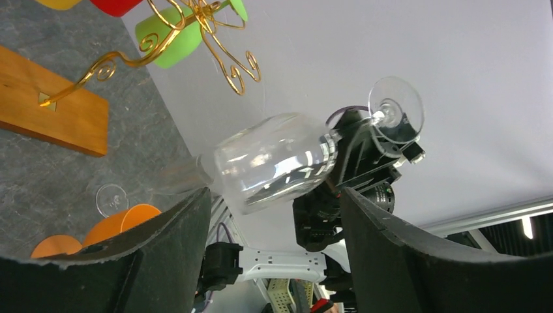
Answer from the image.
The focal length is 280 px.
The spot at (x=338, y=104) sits 74.4 cm from the camera.
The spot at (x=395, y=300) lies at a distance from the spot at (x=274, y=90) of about 71.6 cm.
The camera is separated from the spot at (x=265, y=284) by 97.5 cm.
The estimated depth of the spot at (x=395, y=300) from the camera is 7.7 cm.
